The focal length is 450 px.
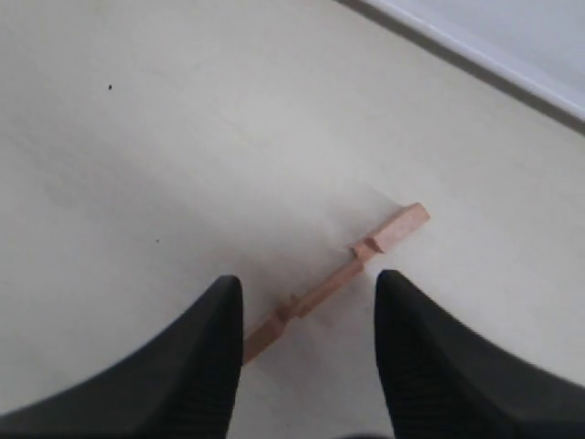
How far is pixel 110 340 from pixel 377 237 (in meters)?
0.10

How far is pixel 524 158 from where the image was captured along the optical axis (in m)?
0.16

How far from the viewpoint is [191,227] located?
165mm

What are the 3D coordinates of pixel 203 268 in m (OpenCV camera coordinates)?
(-0.032, 0.024, 0.164)

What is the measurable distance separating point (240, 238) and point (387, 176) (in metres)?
0.06

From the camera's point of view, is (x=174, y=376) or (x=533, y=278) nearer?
(x=174, y=376)

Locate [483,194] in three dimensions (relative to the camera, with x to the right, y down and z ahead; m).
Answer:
(0.069, -0.003, 0.163)

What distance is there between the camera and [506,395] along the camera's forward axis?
0.06m

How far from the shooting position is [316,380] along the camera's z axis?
0.527ft

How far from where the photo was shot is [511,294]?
0.16m

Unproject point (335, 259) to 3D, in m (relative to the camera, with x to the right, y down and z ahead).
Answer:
(0.016, 0.021, 0.163)

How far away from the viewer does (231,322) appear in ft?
0.34

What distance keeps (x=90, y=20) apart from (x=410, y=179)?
134 mm

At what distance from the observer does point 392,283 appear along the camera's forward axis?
10.8 cm

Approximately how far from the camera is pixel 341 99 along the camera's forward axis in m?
0.17

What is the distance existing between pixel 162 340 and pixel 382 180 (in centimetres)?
10.5

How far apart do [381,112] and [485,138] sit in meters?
0.04

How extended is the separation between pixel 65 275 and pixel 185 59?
9.1cm

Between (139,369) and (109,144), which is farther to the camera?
(109,144)

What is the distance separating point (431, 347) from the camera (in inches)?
3.09

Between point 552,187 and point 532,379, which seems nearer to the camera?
point 532,379
